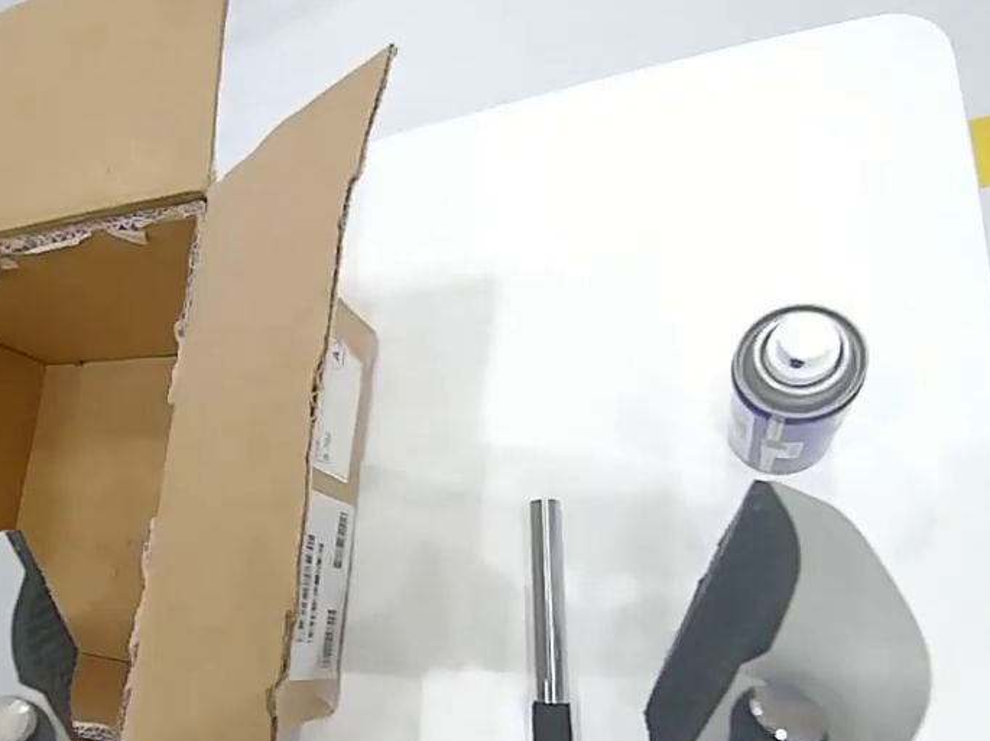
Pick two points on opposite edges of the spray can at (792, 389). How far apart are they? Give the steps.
True size ≈ 4.4 cm
Endpoints: (733, 357), (843, 417)
Size in the image = √((843 - 733)² + (417 - 357)²) = 125 px
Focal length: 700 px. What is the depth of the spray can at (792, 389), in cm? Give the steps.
Distance = focal length · true size / size in the image = 700 · 4.4 / 125 = 24.6 cm
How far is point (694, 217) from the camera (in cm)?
37.0
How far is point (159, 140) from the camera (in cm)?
30.1
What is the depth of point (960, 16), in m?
0.87
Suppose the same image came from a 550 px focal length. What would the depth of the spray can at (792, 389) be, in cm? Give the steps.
Distance = focal length · true size / size in the image = 550 · 4.4 / 125 = 19.4 cm
